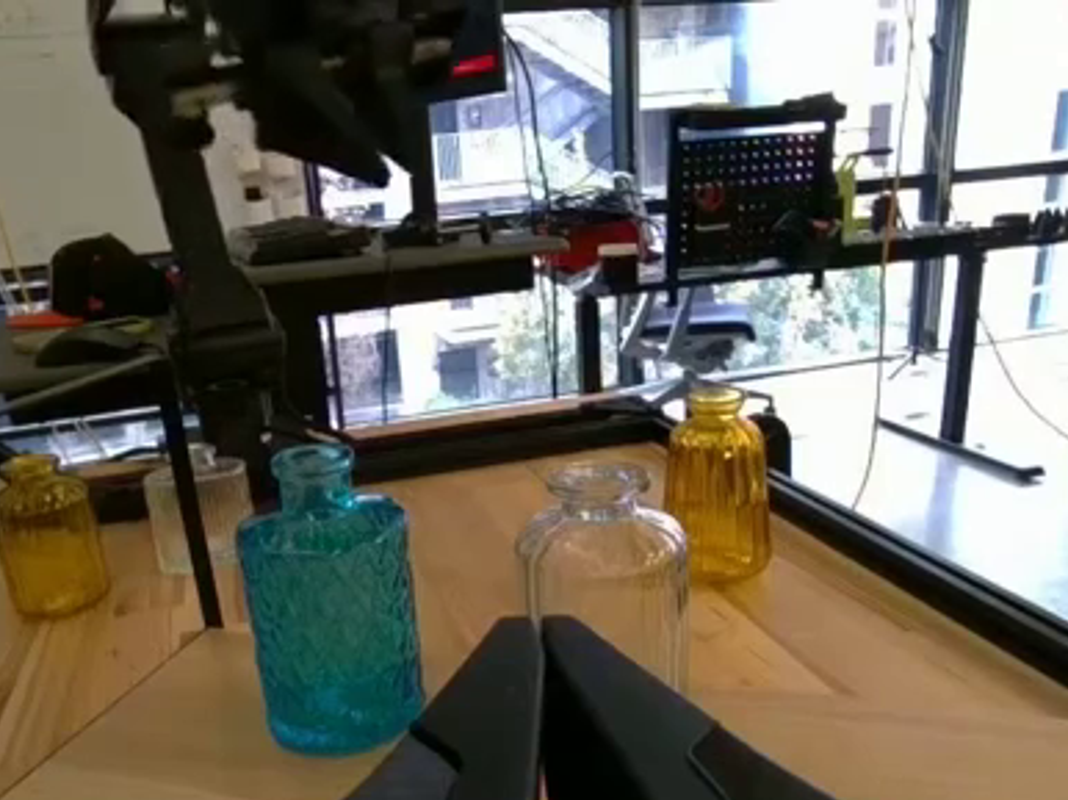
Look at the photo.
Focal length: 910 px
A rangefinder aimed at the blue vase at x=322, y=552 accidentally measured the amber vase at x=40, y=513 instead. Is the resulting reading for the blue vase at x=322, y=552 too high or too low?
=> Too high
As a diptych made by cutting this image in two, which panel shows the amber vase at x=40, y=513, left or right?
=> Left
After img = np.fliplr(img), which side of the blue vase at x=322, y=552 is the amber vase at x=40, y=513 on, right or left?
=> Right
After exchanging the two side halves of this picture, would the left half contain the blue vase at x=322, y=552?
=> No
